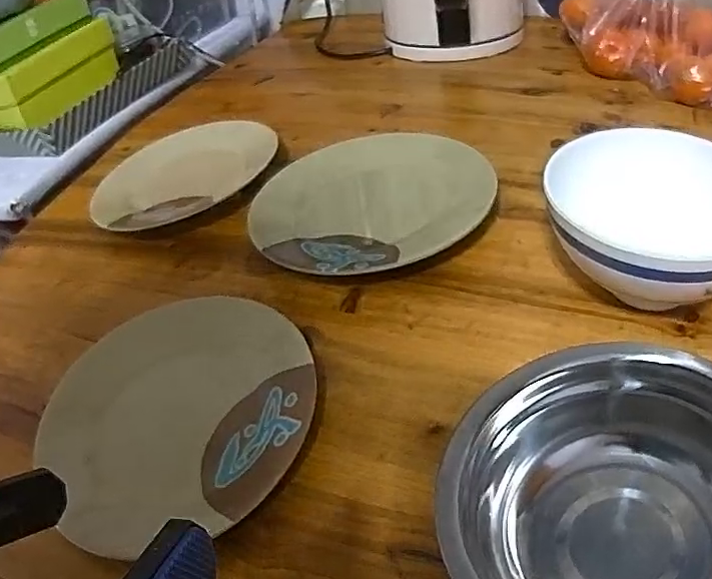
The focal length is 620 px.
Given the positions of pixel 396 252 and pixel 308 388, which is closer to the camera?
pixel 308 388

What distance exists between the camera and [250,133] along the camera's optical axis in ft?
1.54

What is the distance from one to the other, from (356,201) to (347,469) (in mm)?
184

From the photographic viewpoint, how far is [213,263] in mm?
375

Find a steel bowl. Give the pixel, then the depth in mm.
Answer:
(628,509), 199 mm

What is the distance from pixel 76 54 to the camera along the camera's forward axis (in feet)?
2.02

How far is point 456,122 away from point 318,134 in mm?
108

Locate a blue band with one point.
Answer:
[657, 273]

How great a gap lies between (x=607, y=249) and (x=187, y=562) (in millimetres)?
199

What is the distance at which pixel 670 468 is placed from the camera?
20.3 centimetres

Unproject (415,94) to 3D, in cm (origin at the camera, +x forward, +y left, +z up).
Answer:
(51.1, -4.7, 16.8)

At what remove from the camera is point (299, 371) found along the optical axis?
276 mm

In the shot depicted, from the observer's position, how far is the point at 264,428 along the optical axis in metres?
0.26

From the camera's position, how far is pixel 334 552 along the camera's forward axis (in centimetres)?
21.8

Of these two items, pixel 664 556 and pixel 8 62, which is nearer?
pixel 664 556

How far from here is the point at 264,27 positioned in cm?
86.5

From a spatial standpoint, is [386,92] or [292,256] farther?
[386,92]

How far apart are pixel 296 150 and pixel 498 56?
237 mm

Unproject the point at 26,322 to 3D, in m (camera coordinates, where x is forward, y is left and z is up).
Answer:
(0.379, 0.228, -0.017)
